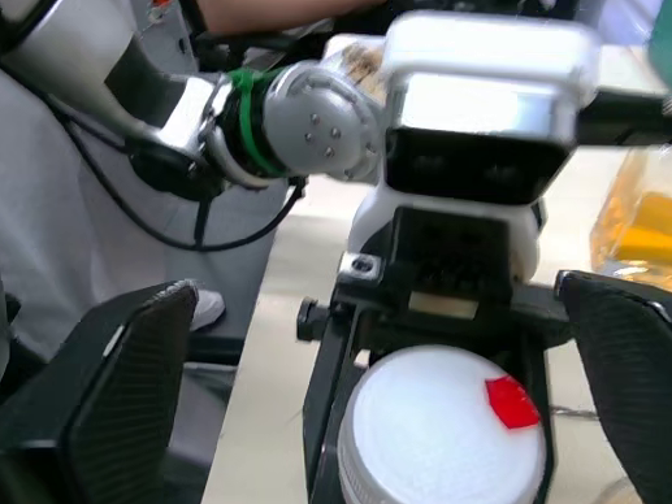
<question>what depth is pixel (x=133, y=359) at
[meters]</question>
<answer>About 0.070 meters.</answer>
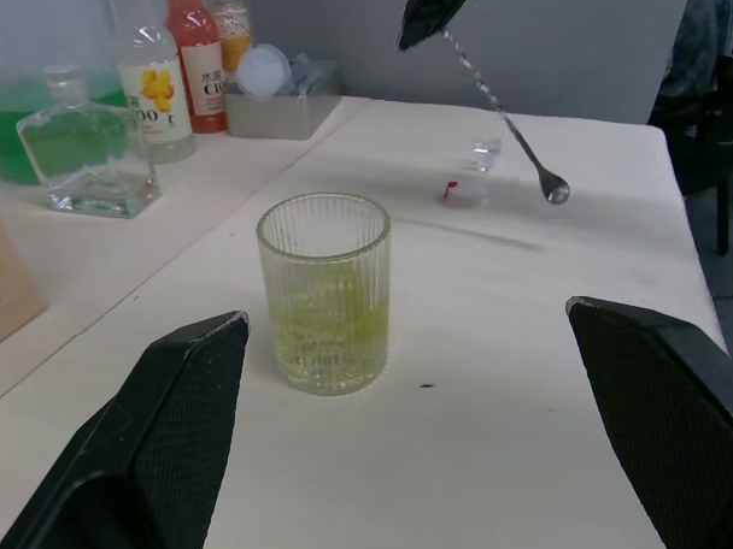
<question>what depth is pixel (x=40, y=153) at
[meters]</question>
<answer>About 0.414 meters.</answer>
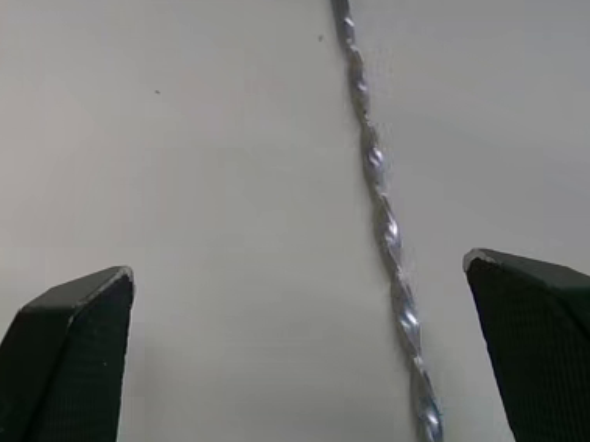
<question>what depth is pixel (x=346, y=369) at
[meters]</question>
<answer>About 0.131 meters.</answer>
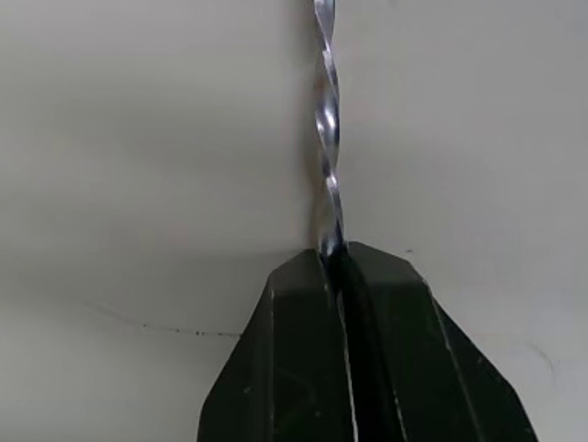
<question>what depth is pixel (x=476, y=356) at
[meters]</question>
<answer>About 0.072 meters.</answer>
